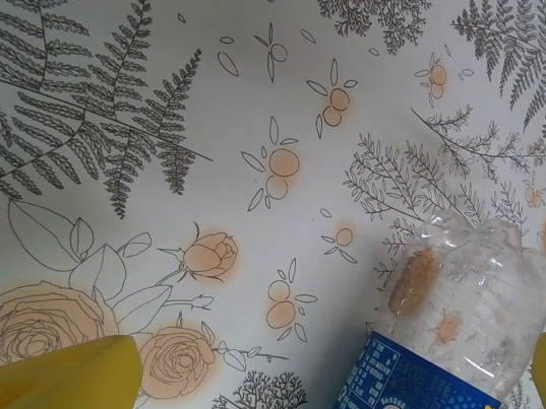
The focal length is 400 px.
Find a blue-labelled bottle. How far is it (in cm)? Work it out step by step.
Pixel: (466, 309)
Opposite edges: (377, 320), (514, 384)
Span in the image = sqrt((514 - 377)^2 + (384 - 320)^2) = 151 px
Actual span ≈ 6.1 cm
Distance = focal length * actual span / span in the image = 400 * 6.1 / 151 = 16.2 cm
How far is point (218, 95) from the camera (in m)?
0.139
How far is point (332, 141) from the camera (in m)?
0.166
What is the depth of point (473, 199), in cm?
21.8
